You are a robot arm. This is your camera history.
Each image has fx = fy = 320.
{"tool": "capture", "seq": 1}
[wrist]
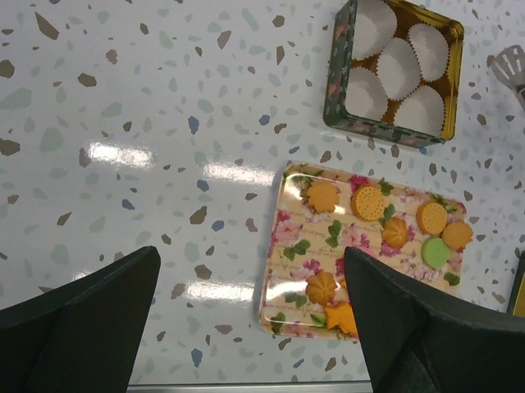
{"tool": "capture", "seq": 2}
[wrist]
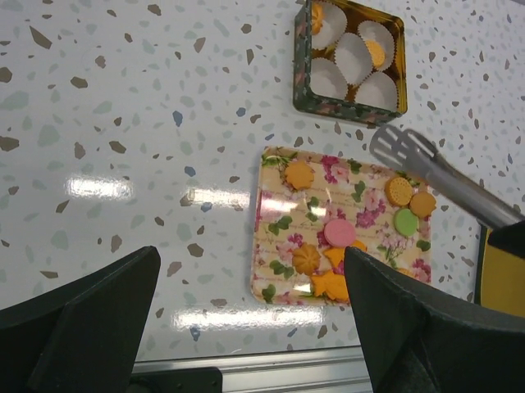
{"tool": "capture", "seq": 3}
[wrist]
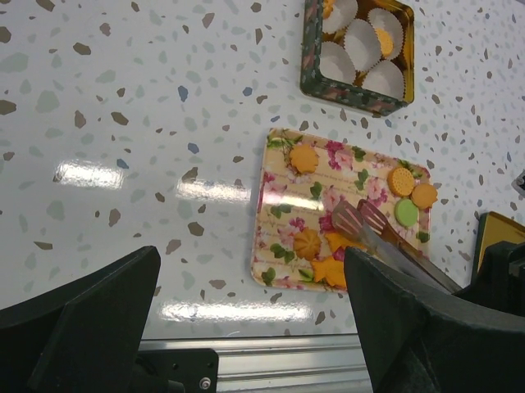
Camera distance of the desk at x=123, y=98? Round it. approximately 38 cm
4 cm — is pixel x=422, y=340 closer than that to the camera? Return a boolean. false
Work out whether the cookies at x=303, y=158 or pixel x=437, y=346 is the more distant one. the cookies at x=303, y=158
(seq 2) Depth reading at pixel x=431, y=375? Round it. approximately 7 cm
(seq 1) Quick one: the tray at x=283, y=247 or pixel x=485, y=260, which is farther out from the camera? pixel x=485, y=260
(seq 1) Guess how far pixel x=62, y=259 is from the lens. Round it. approximately 34 cm
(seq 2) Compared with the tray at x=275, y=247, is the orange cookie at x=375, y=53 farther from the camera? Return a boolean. true
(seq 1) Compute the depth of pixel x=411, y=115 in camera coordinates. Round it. approximately 44 cm
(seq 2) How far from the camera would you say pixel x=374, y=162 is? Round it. approximately 52 cm
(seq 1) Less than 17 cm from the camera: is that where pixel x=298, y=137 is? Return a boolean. false
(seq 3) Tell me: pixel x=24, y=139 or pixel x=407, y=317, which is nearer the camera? pixel x=407, y=317
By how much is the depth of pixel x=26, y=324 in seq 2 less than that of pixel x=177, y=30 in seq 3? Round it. 35 cm
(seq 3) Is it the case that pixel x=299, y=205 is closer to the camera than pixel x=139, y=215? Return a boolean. false
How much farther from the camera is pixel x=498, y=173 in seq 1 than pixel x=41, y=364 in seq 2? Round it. 44 cm
